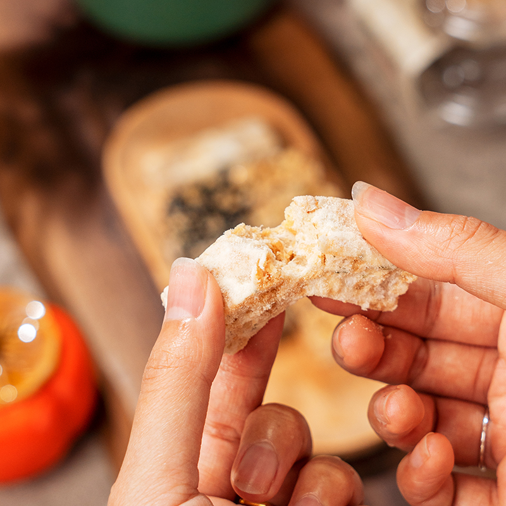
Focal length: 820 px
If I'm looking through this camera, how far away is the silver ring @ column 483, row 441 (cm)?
22.5 cm.
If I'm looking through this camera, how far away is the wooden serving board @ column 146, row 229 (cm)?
31.8 cm.
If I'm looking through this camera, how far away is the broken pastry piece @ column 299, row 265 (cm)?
19.1 cm.
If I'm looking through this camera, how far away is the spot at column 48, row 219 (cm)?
33.7 cm.
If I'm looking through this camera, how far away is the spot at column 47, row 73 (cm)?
37.6 cm.
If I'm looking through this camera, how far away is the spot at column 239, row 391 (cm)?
22.1 cm.
